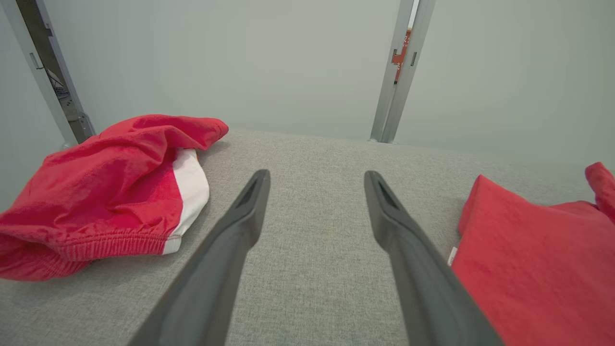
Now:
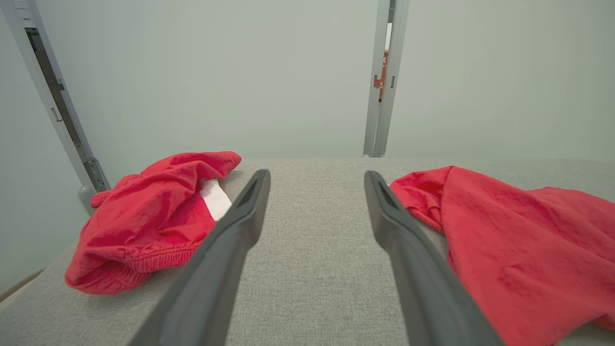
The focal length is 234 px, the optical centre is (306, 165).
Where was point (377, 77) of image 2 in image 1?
[397, 52]
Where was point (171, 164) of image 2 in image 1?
[134, 127]
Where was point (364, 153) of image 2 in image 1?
[371, 135]
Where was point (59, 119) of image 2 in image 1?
[40, 66]
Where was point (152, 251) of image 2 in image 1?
[85, 236]
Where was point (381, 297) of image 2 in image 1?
[371, 323]
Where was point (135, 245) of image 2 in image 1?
[67, 225]
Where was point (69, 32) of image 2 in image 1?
out of view
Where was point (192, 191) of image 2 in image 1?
[158, 162]
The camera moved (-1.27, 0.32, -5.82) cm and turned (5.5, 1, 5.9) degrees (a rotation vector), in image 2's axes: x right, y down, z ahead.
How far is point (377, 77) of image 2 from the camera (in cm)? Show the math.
Same point in image 1: (397, 52)
Lens distortion: small
Without the rotation = (397, 52) rotated by (-5.5, -1, -5.9) degrees = (378, 71)
Parallax in y = 71 - 77 = -6 px, too small to triangulate
Depth ≈ 69.3 cm
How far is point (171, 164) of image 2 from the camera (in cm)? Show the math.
Same point in image 1: (134, 127)
Lens distortion: small
Without the rotation = (134, 127) rotated by (-5.5, -1, -5.9) degrees = (127, 167)
Parallax in x = 127 - 171 = -44 px
Pixels from centre = 127 - 306 = -179 px
Depth = (focal length × move right - pixels from centre × move ahead) / parallax = (234 × (-1.27) - (-179) × (-5.82)) / (-44) = (-297.18 - 1041.78) / (-44) = -1338.96 / (-44) = 30.4 cm
